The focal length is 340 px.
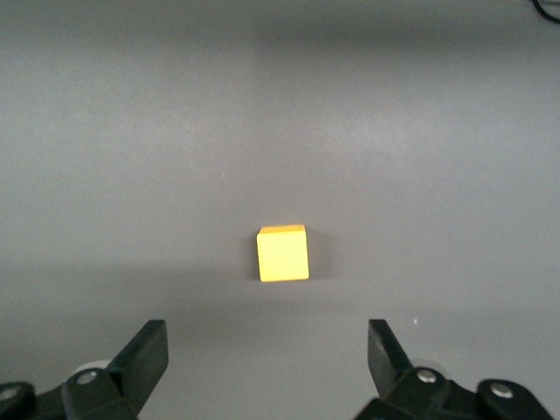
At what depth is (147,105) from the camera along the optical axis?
39.4 centimetres

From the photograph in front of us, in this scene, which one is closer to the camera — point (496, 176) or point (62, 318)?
point (496, 176)

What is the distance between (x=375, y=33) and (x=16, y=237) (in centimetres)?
48.3

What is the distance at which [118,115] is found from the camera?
15.57 inches

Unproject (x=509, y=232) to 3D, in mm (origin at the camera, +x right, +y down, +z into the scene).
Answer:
(266, 26, 392)

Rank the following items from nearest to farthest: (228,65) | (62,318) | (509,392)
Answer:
(509,392) → (228,65) → (62,318)

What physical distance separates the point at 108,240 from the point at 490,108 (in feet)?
1.53

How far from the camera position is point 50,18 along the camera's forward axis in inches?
15.33

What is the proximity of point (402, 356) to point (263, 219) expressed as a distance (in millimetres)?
292

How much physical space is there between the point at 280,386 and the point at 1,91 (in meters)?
0.48

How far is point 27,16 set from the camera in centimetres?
39.0

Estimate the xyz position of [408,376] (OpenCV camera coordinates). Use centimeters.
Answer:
(4.0, 5.1, 10.4)

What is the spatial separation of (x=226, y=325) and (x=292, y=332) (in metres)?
0.08

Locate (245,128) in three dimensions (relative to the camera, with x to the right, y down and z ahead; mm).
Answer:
(-39, -94, 392)

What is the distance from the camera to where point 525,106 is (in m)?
0.38

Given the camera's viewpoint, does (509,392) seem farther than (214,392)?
No

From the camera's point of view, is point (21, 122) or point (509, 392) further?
point (21, 122)

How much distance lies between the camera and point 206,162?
1.301 feet

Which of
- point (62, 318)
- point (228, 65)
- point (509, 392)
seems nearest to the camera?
point (509, 392)

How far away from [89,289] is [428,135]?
1.441ft

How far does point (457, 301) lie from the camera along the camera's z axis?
1.314 ft

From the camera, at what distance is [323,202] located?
0.40 metres

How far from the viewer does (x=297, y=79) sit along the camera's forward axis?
38.6 cm
